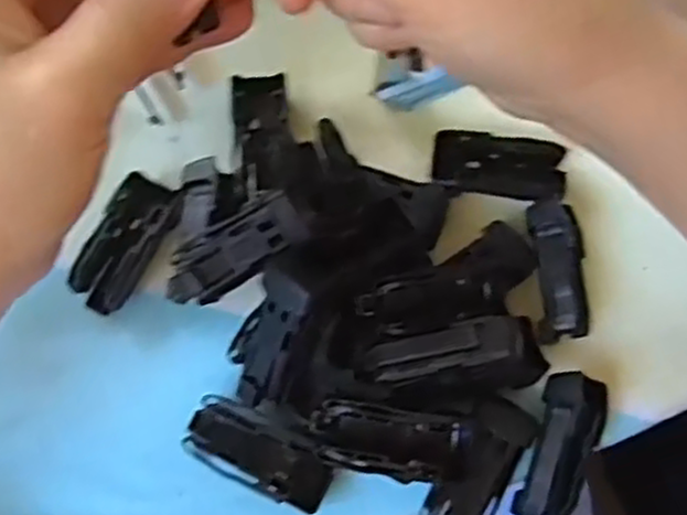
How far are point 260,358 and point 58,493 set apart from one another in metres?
0.08

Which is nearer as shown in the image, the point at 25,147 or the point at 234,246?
the point at 25,147

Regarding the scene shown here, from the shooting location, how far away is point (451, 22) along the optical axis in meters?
0.19

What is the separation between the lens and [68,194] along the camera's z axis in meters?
0.19

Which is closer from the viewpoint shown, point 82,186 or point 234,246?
point 82,186

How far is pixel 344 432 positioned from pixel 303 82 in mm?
130

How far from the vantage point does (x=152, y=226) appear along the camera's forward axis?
0.28 m

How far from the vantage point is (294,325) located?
24.2 cm

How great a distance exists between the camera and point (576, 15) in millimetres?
190

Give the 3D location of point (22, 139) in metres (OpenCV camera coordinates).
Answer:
(-0.068, -0.025, 0.176)

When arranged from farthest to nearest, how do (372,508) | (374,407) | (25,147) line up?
(372,508) > (374,407) > (25,147)

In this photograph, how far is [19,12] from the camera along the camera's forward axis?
188mm

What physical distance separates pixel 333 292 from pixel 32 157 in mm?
101

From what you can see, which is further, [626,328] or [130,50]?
[626,328]

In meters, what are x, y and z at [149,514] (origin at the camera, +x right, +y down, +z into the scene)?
(-0.061, 0.080, 0.259)

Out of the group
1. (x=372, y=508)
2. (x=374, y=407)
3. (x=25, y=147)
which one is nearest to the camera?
(x=25, y=147)

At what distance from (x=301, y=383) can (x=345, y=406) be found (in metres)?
0.02

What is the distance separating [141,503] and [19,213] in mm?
117

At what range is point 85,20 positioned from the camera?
0.623ft

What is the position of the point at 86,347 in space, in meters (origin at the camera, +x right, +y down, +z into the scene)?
(-0.084, 0.030, 0.272)

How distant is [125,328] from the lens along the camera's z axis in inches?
10.90

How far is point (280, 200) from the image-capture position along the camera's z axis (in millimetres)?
253
